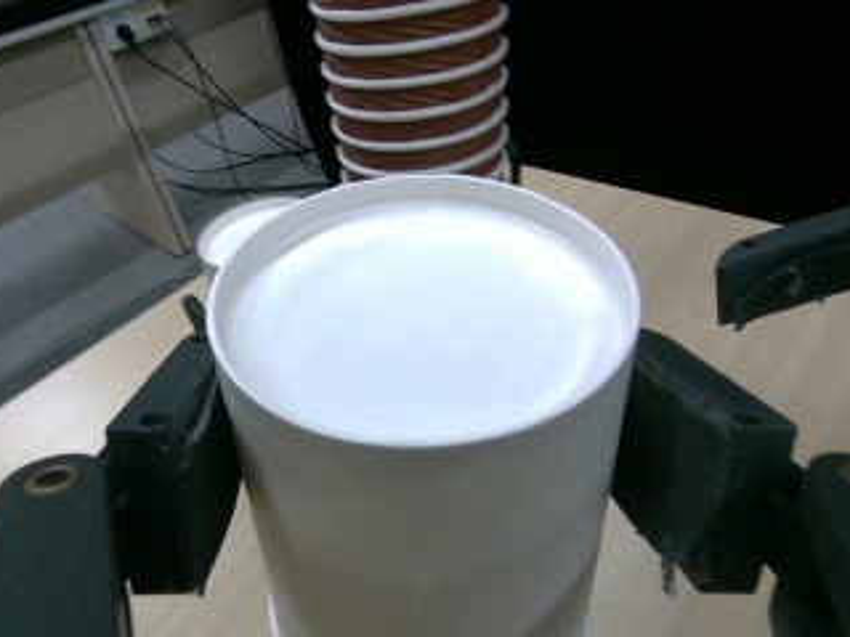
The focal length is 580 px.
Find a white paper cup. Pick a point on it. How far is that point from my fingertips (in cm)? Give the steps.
Where the fingertips would meet: at (423, 357), depth ≈ 11.4 cm
White paper cup: at (423, 311), depth ≈ 7.9 cm
Ahead = object depth − fingertip depth = 7.9 − 11.4 = -3.5 cm
Right of the fingertips ≈ -0.3 cm
Down from the fingertips ≈ -0.9 cm
Distance = √(ahead² + right² + down²) = √((-3.5)² + (-0.3)² + (-0.9)²) = 3.6 cm
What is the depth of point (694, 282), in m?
0.390
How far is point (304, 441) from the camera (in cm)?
6.5
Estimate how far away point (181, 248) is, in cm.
172.3
